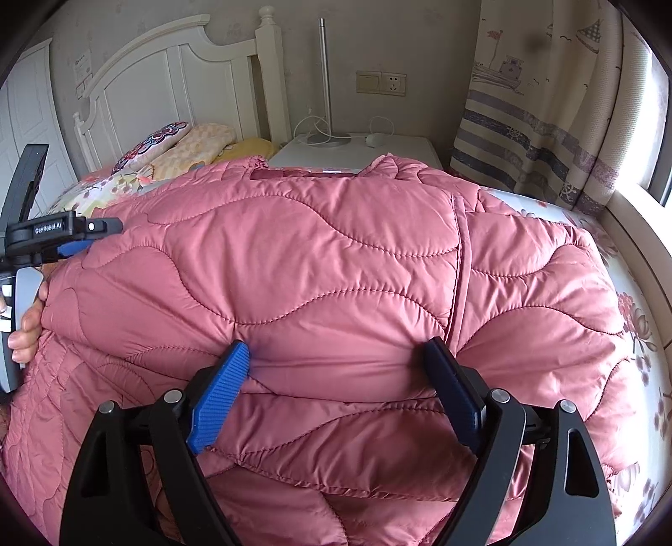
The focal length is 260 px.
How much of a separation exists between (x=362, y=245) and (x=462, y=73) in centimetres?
89.6

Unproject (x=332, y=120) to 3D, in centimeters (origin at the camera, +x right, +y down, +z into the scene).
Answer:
(-1.8, -55.6, 79.8)

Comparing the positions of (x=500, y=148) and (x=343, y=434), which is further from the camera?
(x=500, y=148)

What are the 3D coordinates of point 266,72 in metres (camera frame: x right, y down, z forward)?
(-0.243, -0.707, 0.660)

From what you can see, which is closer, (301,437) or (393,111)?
(301,437)

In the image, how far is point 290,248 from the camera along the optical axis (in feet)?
0.387

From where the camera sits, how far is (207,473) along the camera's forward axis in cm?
7.8

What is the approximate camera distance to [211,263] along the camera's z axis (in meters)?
0.118

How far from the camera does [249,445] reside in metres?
0.086

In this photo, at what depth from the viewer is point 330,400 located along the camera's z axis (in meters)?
0.100

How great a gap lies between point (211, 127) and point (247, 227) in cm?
95.2

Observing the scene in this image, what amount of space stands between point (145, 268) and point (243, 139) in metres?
0.952

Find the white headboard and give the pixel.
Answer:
(168, 80)

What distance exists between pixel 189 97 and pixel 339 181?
1.075 meters

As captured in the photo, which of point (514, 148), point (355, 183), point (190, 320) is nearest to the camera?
point (190, 320)

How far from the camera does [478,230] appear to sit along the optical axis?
12.7 cm

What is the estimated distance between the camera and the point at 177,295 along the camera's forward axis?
0.365 ft

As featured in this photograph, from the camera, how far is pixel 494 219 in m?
0.133

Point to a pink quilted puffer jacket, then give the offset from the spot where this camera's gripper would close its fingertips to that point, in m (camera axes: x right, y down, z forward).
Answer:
(319,269), offset (-0.009, -0.040, -0.017)
